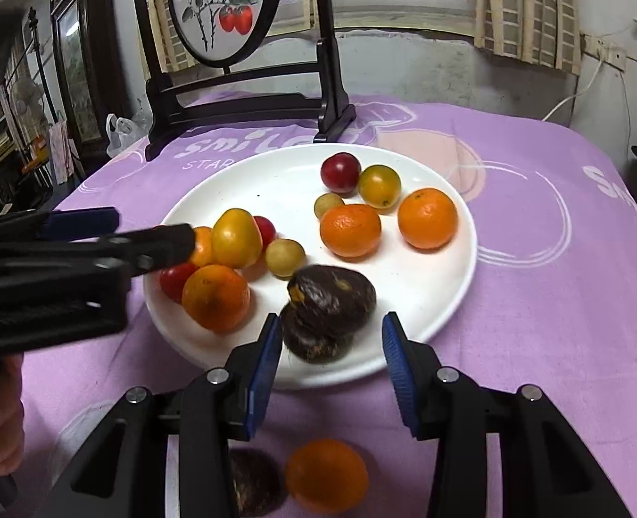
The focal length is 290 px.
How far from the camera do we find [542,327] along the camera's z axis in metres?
0.147

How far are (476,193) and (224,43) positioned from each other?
40.0 cm

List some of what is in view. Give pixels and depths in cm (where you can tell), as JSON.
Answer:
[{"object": "white plate", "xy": [447, 279], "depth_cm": 17.4}, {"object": "dark passion fruit", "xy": [331, 300], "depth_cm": 13.4}, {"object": "yellow-orange fruit", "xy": [235, 238], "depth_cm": 18.3}, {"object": "round painted screen", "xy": [225, 1]}]

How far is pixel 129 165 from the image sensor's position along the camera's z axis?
0.434 metres

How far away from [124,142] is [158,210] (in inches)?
38.07

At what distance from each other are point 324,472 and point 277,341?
0.062m

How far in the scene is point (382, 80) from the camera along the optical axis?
0.839 meters

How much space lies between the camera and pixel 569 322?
0.464ft

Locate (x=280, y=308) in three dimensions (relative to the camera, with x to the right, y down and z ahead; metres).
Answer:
(-0.026, 0.034, 0.195)

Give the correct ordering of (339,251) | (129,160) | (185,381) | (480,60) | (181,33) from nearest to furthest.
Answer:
(185,381) < (339,251) < (181,33) < (129,160) < (480,60)

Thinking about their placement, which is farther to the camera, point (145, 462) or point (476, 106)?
point (476, 106)

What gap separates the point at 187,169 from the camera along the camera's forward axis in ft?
1.182

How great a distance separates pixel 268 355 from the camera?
96 mm

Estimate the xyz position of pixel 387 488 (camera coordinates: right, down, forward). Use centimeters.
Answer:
(3.3, 11.8, 11.1)

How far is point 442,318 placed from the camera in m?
0.139

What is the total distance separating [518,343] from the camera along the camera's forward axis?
147 mm

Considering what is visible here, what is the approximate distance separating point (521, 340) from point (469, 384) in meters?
0.117

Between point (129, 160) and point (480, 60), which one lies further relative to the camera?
point (480, 60)
